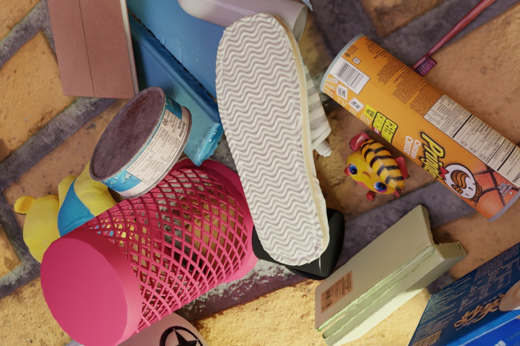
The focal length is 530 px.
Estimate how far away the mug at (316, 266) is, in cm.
64.6
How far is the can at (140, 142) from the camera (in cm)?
62.8
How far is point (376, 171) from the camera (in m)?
0.555
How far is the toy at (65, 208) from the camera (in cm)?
82.1
